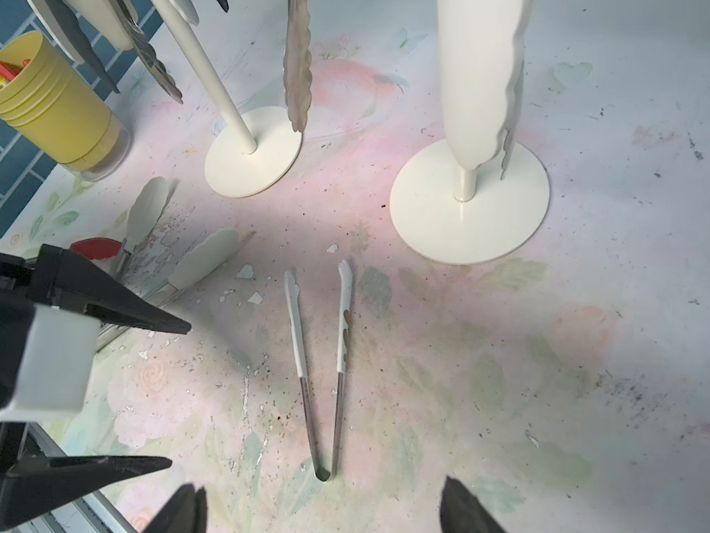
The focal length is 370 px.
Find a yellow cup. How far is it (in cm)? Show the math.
Location: (46, 103)
Endpoints: (31, 141), (80, 78)
Size in the image = √((80 - 31)² + (141 - 78)²) = 80 px
Actual size ≈ 10.5 cm
Depth = focal length · actual size / size in the image = 370 · 10.5 / 80 = 48.6 cm
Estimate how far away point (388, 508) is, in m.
0.275
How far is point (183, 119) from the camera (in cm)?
57.1
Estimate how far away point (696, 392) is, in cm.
24.3
